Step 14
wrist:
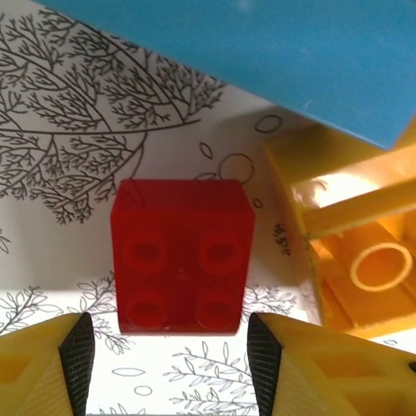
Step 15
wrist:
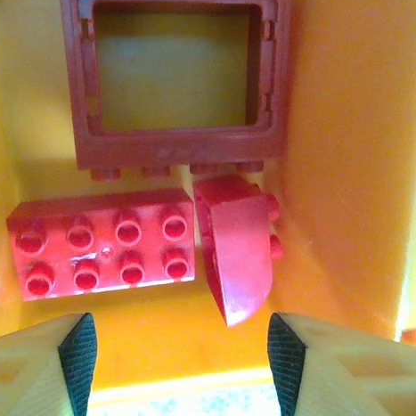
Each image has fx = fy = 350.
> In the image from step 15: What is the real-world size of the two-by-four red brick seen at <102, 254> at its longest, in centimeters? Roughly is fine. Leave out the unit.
6
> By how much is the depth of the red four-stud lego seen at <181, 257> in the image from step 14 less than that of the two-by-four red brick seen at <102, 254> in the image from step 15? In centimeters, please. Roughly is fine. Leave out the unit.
4
